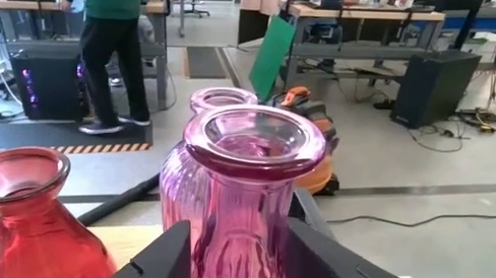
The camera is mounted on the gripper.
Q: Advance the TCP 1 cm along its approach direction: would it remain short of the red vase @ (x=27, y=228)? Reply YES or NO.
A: YES
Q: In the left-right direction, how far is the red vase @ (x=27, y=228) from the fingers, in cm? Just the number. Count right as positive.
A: -8.9
